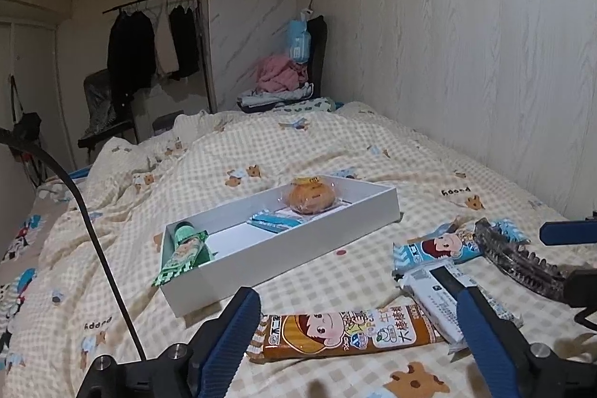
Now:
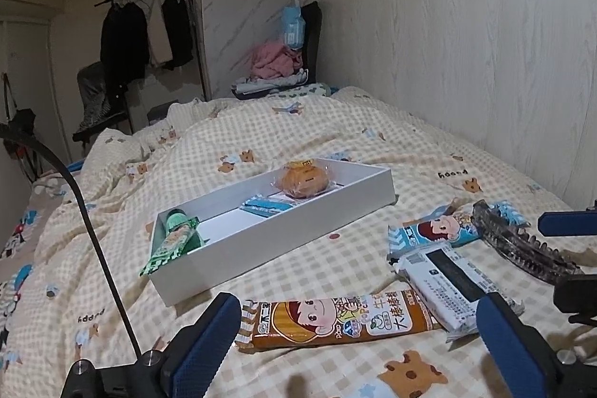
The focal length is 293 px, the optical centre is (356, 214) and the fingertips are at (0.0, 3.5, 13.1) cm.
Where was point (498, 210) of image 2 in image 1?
[499, 228]
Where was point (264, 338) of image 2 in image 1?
[274, 349]
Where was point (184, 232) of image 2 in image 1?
[194, 245]
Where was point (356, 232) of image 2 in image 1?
[362, 249]
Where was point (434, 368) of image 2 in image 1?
[437, 378]
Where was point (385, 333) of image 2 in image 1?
[390, 346]
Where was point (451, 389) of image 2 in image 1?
out of view
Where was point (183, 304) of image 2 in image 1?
[192, 316]
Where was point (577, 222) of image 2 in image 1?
[576, 231]
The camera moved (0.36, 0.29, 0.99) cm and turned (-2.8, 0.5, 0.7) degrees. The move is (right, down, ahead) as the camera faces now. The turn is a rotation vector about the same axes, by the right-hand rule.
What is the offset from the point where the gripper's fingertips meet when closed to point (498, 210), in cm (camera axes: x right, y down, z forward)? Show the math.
Match in image 1: (499, 228)
Lens distortion: too large to triangulate
Depth ≈ 23.9 cm
Right of the camera ≈ 12.6 cm
Down from the camera ≈ -0.3 cm
Offset = (right, down, depth) - fingertips = (12.6, -0.3, 23.9) - (0.0, 3.5, 13.1) = (12.6, -3.8, 10.8) cm
Would the fingertips close on that exact spot? no
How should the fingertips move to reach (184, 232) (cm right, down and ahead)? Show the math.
Match in image 1: (194, 245)
Lens distortion: too large to triangulate
Depth ≈ 25.3 cm
Right of the camera ≈ -17.1 cm
Down from the camera ≈ 1.8 cm
Offset = (right, down, depth) - fingertips = (-17.1, 1.8, 25.3) - (0.0, 3.5, 13.1) = (-17.1, -1.7, 12.2) cm
Would the fingertips close on that exact spot? no
